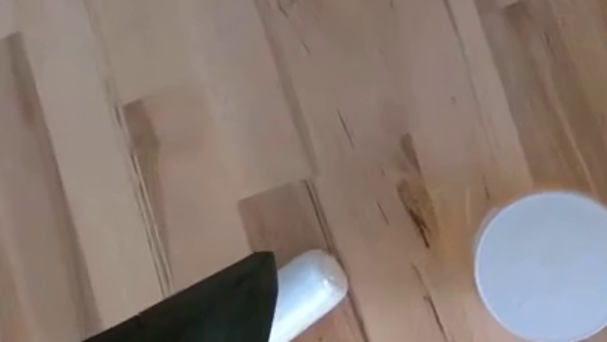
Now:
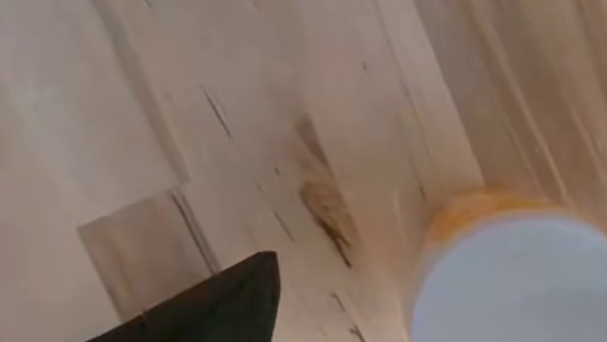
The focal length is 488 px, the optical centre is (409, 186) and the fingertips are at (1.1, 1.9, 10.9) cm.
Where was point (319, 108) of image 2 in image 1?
[417, 128]
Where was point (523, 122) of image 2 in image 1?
[569, 148]
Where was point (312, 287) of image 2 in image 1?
[397, 260]
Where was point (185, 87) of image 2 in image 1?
[324, 109]
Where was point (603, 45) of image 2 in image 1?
out of view
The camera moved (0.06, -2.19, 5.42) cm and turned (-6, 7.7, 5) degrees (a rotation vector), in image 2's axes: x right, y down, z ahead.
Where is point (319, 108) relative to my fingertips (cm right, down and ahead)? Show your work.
In image 1: (417, 128)
Lens distortion: small
Without the rotation = (417, 128) rotated by (6, -7.7, -5) degrees = (343, 77)
Shift in y = 77 − 108 = -31 px
Pixels from centre = 77 − 186 = -109 px
Depth = (focal length × move down − pixels from centre × move ahead) ÷ shift = (488 × (-2.19) − (-109) × 5.42) ÷ (-31) = (-1068.72 − (-590.78)) ÷ (-31) = -477.94 ÷ (-31) = 15.4 cm
Right of the camera = (x − centre x) × depth ÷ focal length = (319 − 409) × 15.4 ÷ 488 = -2.8 cm
Down from the camera = (y − centre y) × depth ÷ focal length = (108 − 186) × 15.4 ÷ 488 = -2.5 cm
From the fingertips = (right, down, depth) − fingertips = (-2.8, -2.5, 15.4) − (1.1, 1.9, 10.9) = (-3.9, -4.4, 4.5) cm
Between the fingers? no
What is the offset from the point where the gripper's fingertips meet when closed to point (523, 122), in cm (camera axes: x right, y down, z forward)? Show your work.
In image 1: (569, 148)
Lens distortion: small
Without the rotation = (569, 148) rotated by (6, -7.7, -5) degrees = (495, 87)
Shift in y = 87 − 122 = -35 px
Pixels from centre = 87 − 186 = -99 px
Depth = (focal length × move down − pixels from centre × move ahead) ÷ shift = (488 × (-2.19) − (-99) × 5.42) ÷ (-35) = (-1068.72 − (-536.58)) ÷ (-35) = -532.14 ÷ (-35) = 15.2 cm
Right of the camera = (x − centre x) × depth ÷ focal length = (523 − 409) × 15.2 ÷ 488 = 3.6 cm
Down from the camera = (y − centre y) × depth ÷ focal length = (122 − 186) × 15.2 ÷ 488 = -2.0 cm
From the fingertips = (right, down, depth) − fingertips = (3.6, -2.0, 15.2) − (1.1, 1.9, 10.9) = (2.5, -3.9, 4.3) cm
Between the fingers? no
